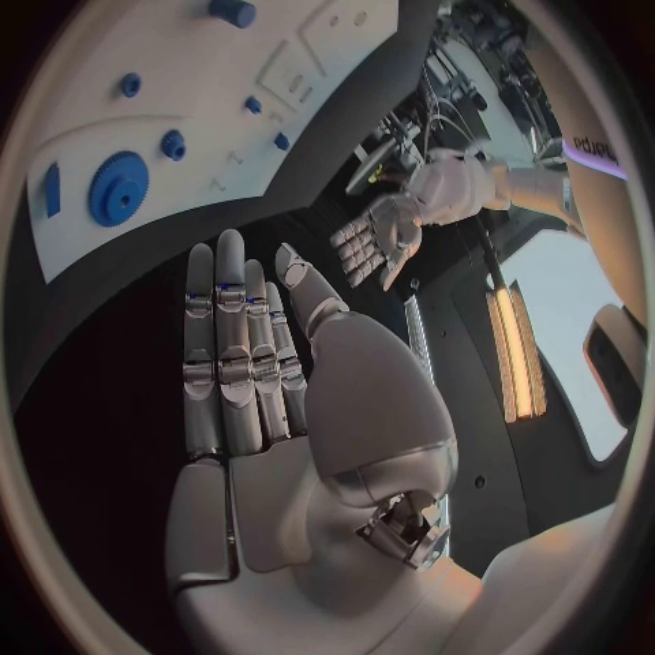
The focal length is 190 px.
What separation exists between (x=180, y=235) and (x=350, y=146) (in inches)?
22.76

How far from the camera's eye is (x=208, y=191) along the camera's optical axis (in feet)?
0.683

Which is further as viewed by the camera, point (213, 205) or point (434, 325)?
point (434, 325)

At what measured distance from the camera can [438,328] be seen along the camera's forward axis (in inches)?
86.28

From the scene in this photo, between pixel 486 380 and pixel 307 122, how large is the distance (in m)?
1.886

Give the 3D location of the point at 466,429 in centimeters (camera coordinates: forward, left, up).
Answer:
(114.5, -116.8, -66.0)

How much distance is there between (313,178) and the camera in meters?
0.521

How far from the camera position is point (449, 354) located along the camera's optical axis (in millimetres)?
1780

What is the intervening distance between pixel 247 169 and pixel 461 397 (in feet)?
6.279

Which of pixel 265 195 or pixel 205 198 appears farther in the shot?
pixel 265 195

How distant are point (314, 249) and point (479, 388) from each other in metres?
1.722

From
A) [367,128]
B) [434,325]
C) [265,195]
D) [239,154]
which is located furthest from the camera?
[434,325]

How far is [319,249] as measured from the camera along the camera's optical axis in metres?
1.457

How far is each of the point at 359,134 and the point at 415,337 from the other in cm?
241.7

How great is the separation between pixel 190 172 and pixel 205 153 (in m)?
0.026

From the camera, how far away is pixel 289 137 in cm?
26.1

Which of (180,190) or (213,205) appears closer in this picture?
(180,190)

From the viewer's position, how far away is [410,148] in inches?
44.22

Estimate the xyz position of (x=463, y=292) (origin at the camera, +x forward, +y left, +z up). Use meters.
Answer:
(2.100, -1.951, 0.400)

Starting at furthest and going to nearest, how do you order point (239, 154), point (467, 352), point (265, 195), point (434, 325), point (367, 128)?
point (434, 325), point (467, 352), point (367, 128), point (265, 195), point (239, 154)

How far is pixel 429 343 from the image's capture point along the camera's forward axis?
2.198 m

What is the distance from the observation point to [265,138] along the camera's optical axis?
0.218 meters

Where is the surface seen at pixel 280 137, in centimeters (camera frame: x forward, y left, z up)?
(23.7, 7.1, 25.4)
